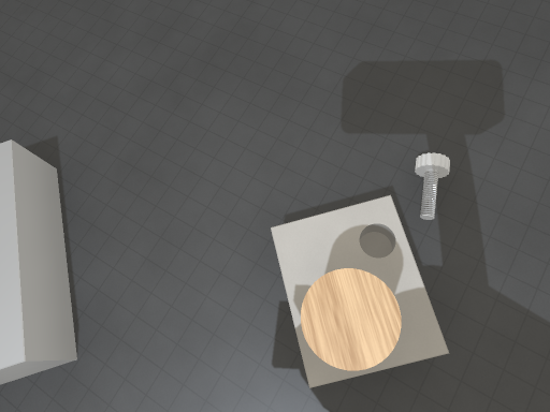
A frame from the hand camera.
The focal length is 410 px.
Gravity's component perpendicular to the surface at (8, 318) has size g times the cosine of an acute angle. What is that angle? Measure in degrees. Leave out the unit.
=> 0
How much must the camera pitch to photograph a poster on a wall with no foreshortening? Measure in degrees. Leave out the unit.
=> 69
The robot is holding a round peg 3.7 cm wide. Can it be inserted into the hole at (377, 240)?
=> no
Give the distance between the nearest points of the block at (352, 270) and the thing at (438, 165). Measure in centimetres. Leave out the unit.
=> 1.7
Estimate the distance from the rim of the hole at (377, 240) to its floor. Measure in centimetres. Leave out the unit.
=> 1.6
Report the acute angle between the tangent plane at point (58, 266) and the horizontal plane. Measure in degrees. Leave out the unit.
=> 90
